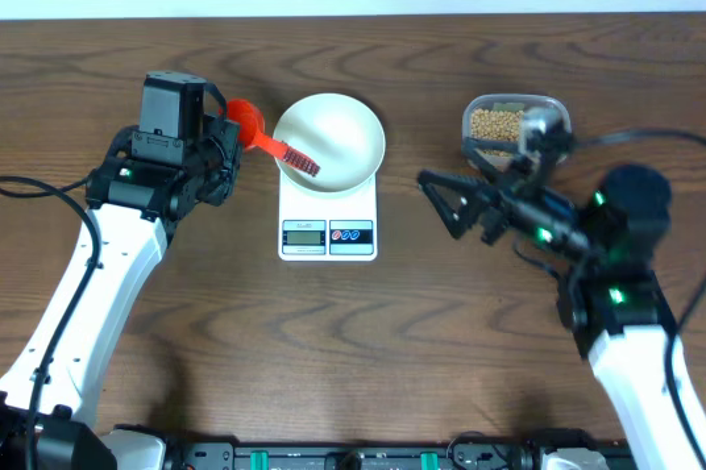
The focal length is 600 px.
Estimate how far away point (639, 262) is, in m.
0.55
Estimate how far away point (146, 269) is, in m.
0.52
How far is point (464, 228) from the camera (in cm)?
60.8
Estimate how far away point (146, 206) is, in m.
0.51
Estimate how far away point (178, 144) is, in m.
0.56
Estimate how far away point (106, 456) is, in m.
0.46
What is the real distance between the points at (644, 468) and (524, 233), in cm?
23.7
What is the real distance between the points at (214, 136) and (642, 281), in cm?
46.3
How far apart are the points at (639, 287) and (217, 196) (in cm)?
44.2
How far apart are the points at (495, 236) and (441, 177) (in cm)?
8.1
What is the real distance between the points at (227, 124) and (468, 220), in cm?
28.0
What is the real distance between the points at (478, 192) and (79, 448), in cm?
41.1
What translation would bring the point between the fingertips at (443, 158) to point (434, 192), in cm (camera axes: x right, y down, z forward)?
-2.0, 4.1, -3.9
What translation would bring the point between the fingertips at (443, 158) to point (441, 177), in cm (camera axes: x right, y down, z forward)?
-1.5, 2.6, -5.5
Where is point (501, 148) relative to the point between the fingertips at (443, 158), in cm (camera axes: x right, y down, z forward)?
6.6, -1.2, 0.3
